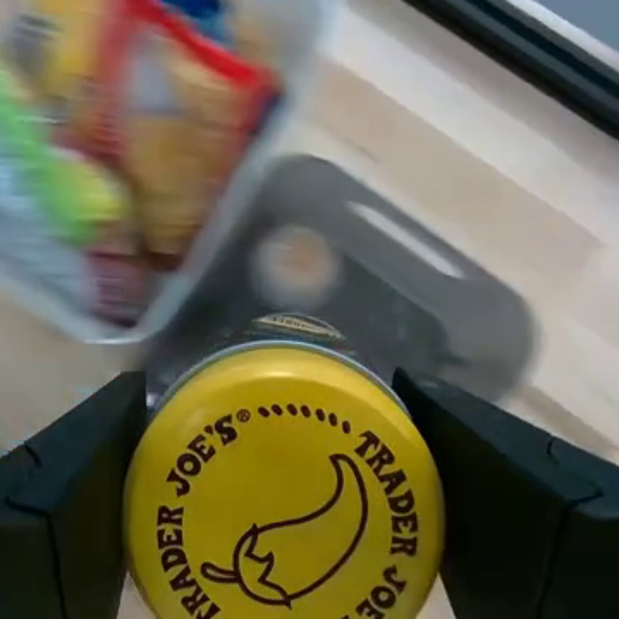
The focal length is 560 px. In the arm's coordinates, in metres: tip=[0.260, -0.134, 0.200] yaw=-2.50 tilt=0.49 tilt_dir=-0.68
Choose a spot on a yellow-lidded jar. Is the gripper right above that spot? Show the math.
Yellow-lidded jar: pixel (281, 487)
Spot straight below the gripper: (281, 401)
Offset right in the picture ~ 0.001 m
Offset up in the picture ~ -0.011 m
Picture right, in the arm's axes = (cos(yaw), sin(yaw)) = (cos(-2.50), sin(-2.50)) = (-0.801, -0.598)
Picture up, in the arm's axes = (-sin(yaw), cos(yaw)) = (0.598, -0.801)
Move = offset right * picture right + offset up * picture up = 0.001 * (-0.801, -0.598) + (-0.011) * (0.598, -0.801) = (-0.007, 0.008) m
New position = tip + move = (0.260, -0.134) + (-0.007, 0.008) = (0.253, -0.126) m
Length of the move = sqrt((-0.007)**2 + 0.008**2) = 0.011 m
Lined up (within 0.02 m)? 0.011 < 0.02, so yes
